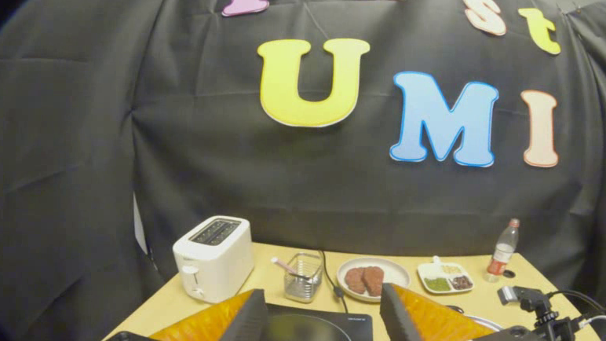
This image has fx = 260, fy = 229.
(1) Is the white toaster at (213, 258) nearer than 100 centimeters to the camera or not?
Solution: yes
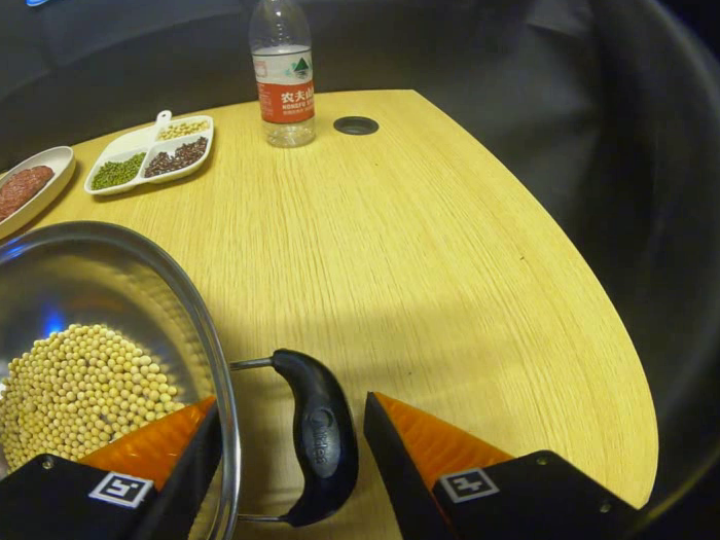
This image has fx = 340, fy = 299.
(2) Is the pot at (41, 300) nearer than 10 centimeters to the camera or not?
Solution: no
